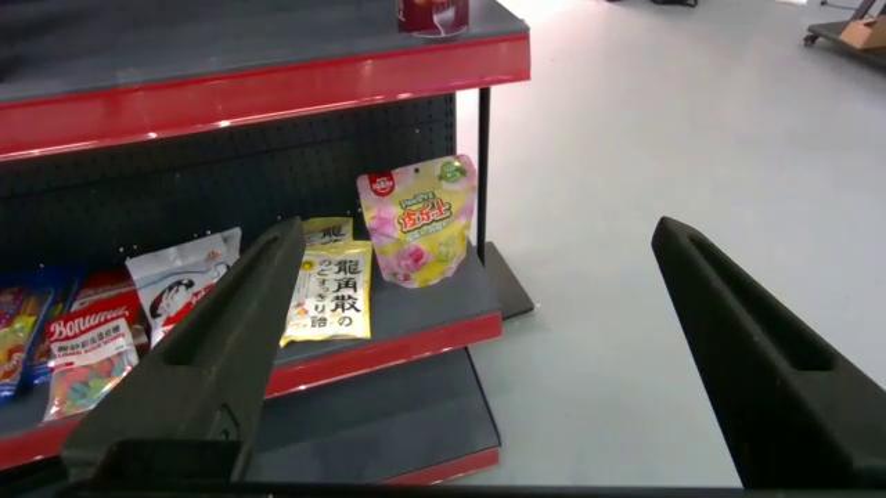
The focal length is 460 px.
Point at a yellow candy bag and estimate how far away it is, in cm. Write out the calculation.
Position in the image: (420, 198)
Opposite edges: (370, 236), (472, 213)
Size in pixels = sqrt((472 - 370)^2 + (236 - 213)^2) = 105 px
Physical size ≈ 16.0 cm
Depth = focal length * physical size / size in pixels = 460 * 16.0 / 105 = 70.1 cm
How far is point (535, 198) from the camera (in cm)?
182.4
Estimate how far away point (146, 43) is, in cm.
41.4
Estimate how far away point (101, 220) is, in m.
0.750
